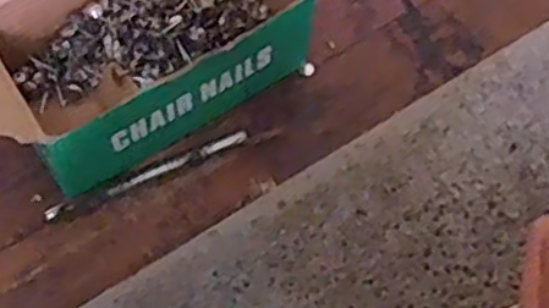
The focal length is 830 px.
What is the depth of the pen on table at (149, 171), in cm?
33.2
